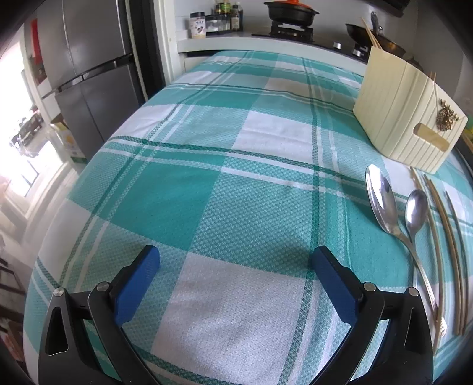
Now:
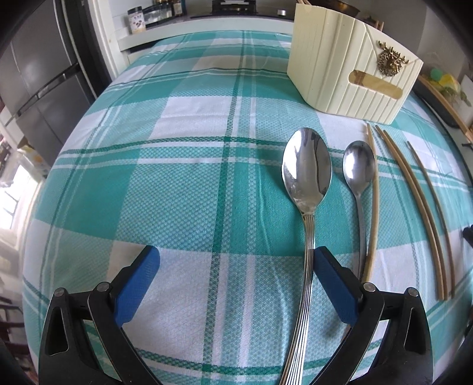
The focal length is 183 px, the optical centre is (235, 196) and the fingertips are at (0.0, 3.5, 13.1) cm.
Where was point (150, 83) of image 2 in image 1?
[222, 90]
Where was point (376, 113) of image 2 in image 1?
[426, 163]
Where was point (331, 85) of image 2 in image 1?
[399, 133]
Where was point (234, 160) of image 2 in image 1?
[324, 190]
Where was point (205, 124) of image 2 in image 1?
[292, 147]
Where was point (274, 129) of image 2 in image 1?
[352, 167]
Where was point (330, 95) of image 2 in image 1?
[396, 142]
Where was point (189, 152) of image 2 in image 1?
[280, 173]
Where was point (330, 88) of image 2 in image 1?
[398, 136]
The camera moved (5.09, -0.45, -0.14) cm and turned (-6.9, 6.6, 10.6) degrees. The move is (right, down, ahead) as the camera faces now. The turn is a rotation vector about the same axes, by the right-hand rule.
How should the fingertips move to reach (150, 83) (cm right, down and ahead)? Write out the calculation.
In image 1: (222, 90)
Lens distortion: too large to triangulate
Depth ≈ 21.2 cm
Right of the camera ≈ -12.5 cm
Down from the camera ≈ -16.8 cm
From the fingertips = (right, down, depth) − fingertips = (-12.5, -16.8, 21.2) − (0.0, 3.5, 13.1) = (-12.5, -20.3, 8.1) cm
Would closing now pinch that exact spot? no
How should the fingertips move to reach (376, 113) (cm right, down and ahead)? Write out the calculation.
In image 1: (426, 163)
Lens distortion: too large to triangulate
Depth ≈ 15.7 cm
Right of the camera ≈ 17.4 cm
Down from the camera ≈ -10.2 cm
From the fingertips = (right, down, depth) − fingertips = (17.4, -10.2, 15.7) − (0.0, 3.5, 13.1) = (17.4, -13.7, 2.6) cm
Would closing now pinch that exact spot? no
